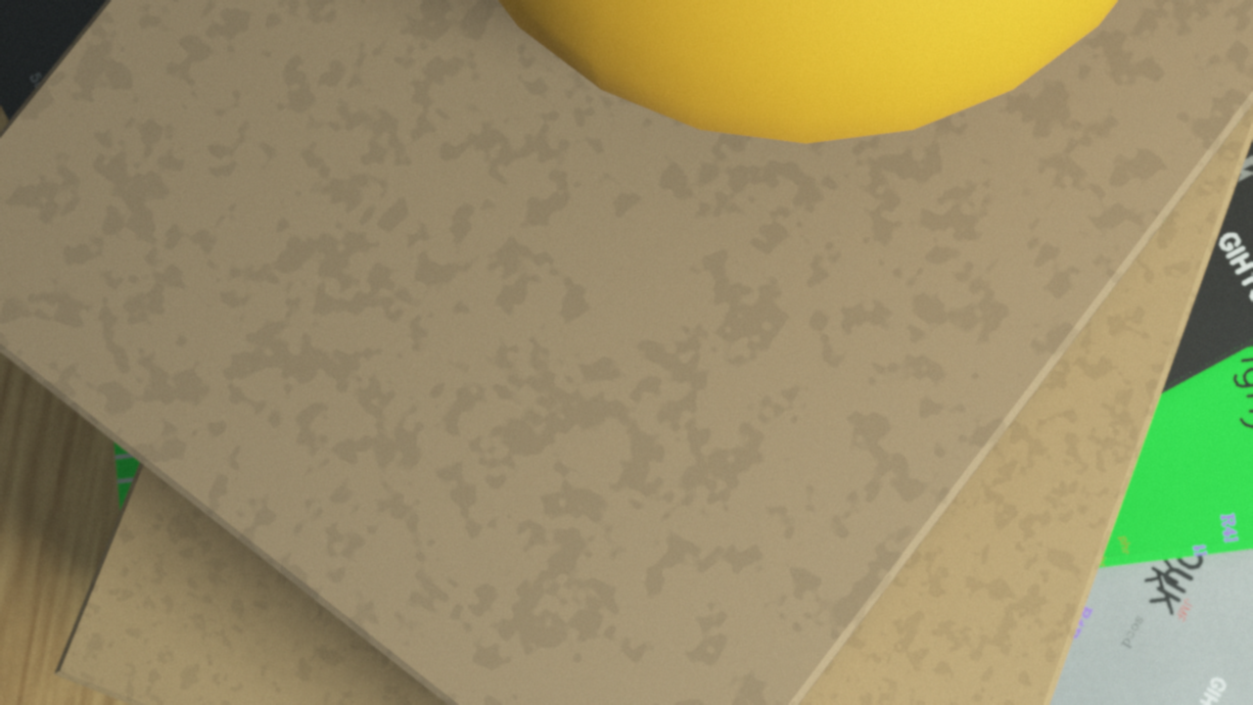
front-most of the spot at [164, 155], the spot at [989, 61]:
spot at [989, 61]
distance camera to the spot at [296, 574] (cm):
29.2
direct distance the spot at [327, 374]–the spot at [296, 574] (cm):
2.3
